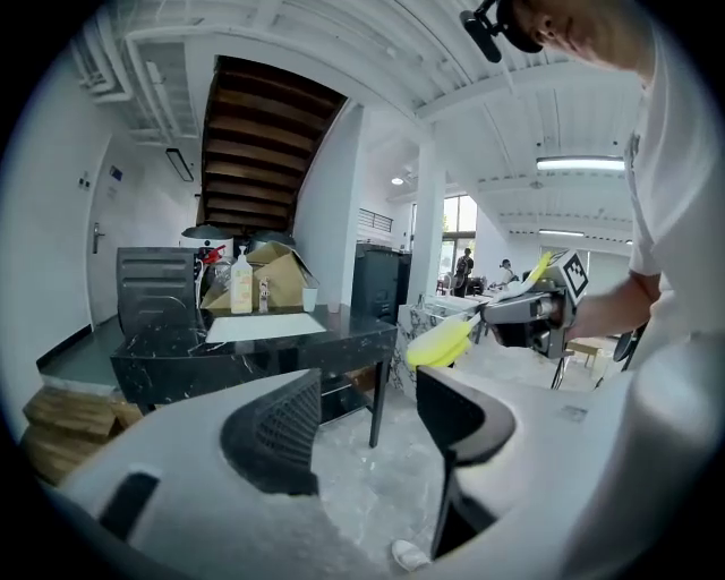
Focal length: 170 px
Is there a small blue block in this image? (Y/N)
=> N.
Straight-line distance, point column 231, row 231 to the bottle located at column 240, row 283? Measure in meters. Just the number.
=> 2.30
